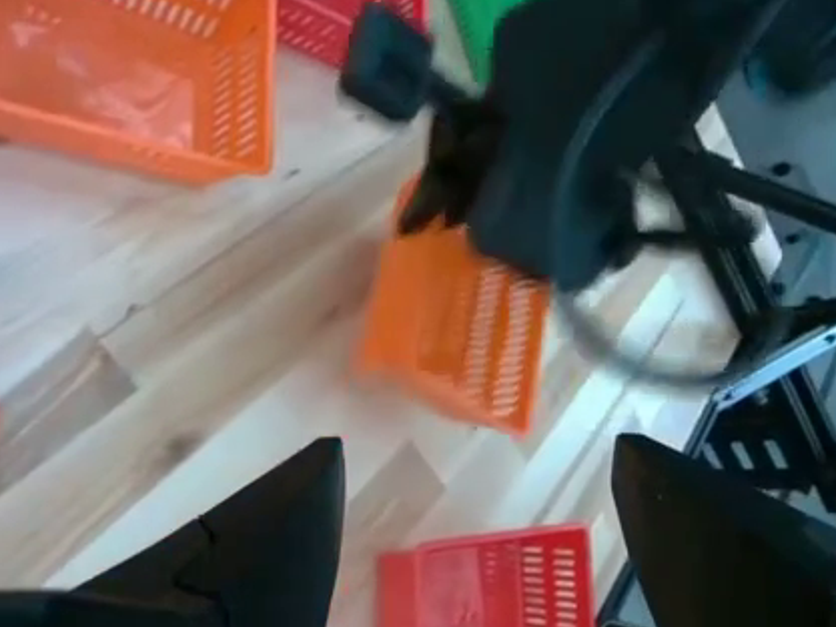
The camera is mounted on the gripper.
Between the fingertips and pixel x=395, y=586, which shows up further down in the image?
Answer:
Pixel x=395, y=586.
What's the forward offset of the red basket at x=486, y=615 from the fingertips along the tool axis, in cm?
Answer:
Around 27.1 centimetres.
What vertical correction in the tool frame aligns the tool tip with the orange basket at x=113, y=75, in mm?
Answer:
Up: 78 millimetres.
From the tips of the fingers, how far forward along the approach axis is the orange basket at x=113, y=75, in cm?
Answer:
Around 28.3 centimetres.
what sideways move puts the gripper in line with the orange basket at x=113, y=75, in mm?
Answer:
Left: 177 millimetres.
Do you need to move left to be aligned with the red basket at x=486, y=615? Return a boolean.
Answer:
False
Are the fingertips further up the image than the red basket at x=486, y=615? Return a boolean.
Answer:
True.
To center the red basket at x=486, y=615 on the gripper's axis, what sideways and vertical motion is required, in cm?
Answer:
Right: 3.6 centimetres / down: 27.5 centimetres.
